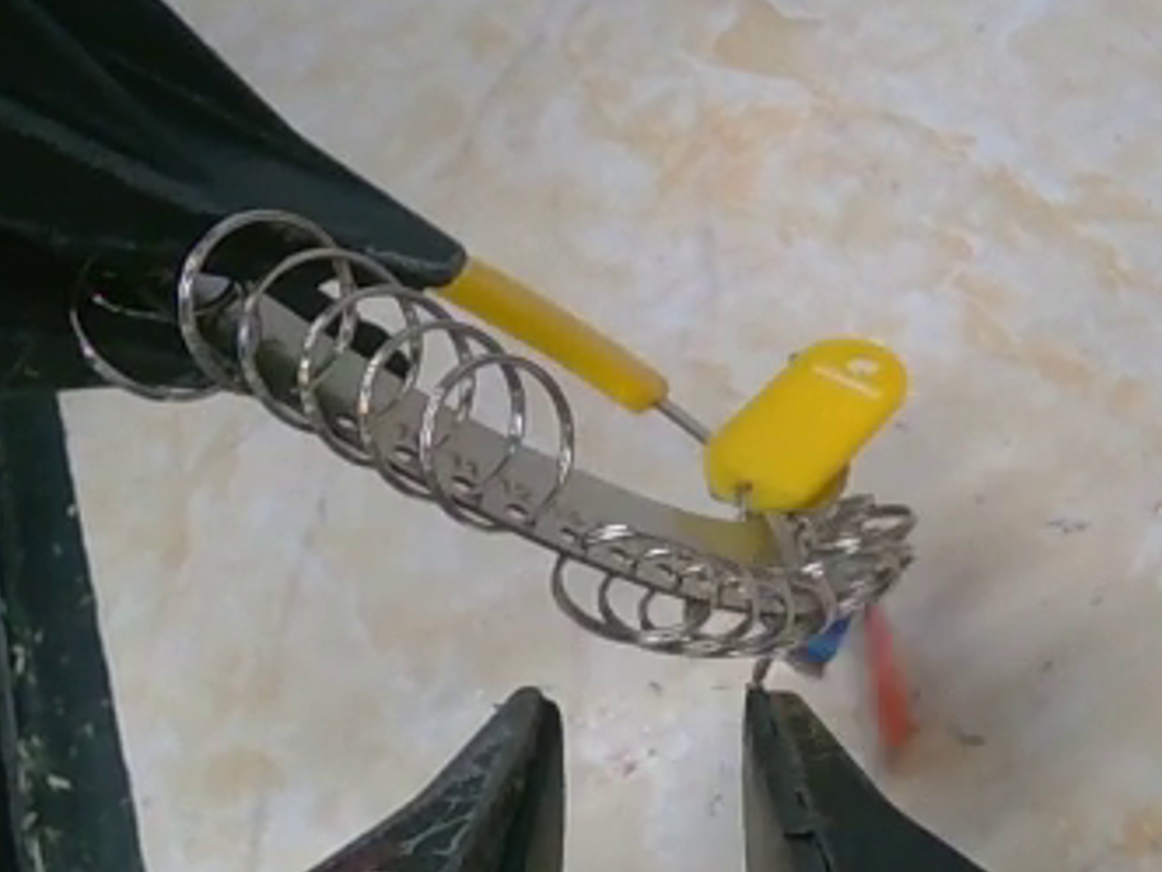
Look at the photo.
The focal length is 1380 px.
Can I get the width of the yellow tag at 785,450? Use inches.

About 0.8 in.

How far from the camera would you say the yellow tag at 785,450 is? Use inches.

Looks like 9.4 in.

